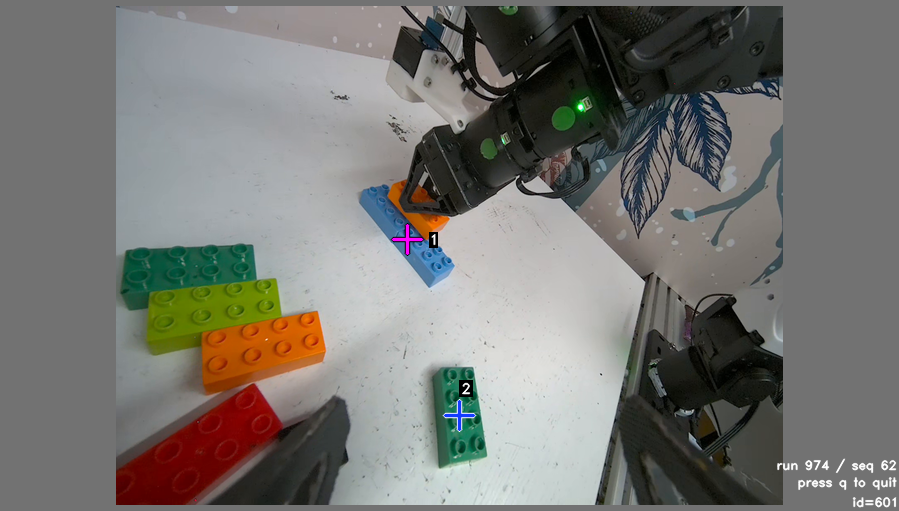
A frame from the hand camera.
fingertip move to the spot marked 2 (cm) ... 1.8 to the left, 11.6 down, 7.6 forward
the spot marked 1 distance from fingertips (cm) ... 23.2
